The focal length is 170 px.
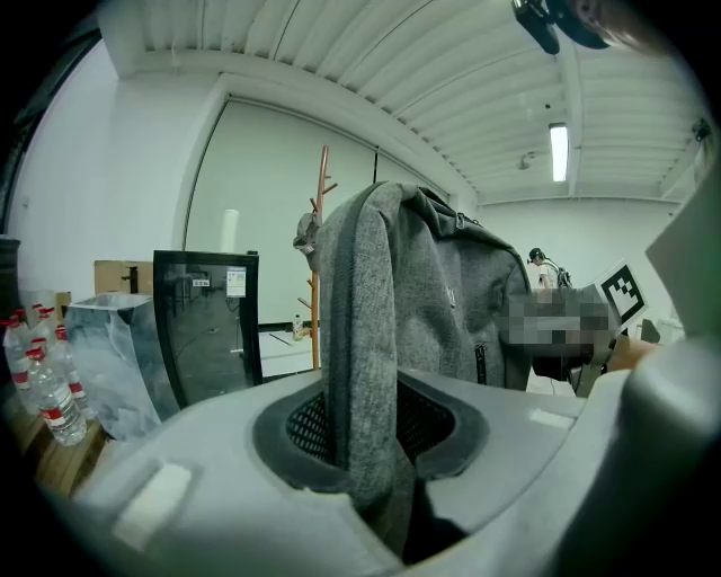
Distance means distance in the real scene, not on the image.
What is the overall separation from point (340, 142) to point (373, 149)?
1.483ft

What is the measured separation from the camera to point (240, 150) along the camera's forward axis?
1.04 m

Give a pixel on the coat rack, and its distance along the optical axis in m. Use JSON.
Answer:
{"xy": [320, 201], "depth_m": 0.810}

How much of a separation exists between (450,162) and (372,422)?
339.9cm

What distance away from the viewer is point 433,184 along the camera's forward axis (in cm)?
250.8

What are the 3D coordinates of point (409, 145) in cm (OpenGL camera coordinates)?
(62.8, 187.7, -184.7)

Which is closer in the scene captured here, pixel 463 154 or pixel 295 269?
pixel 295 269

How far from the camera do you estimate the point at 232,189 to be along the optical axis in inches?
42.37

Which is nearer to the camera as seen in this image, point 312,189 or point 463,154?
point 312,189

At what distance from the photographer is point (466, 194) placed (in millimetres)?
2841

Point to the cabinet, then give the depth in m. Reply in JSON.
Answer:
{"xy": [206, 327], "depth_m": 0.475}

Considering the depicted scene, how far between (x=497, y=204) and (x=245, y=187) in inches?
169.97

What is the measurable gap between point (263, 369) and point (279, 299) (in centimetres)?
60.9

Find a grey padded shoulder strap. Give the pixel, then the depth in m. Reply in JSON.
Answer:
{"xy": [366, 360], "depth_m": 0.075}

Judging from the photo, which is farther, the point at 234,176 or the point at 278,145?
the point at 278,145

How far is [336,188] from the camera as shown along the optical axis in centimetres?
159.6

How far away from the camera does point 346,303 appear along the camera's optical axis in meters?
0.08

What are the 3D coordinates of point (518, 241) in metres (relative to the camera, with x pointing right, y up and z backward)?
(3.072, 0.879, -2.589)

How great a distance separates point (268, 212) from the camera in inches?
50.29

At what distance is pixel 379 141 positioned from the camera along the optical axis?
1.71m
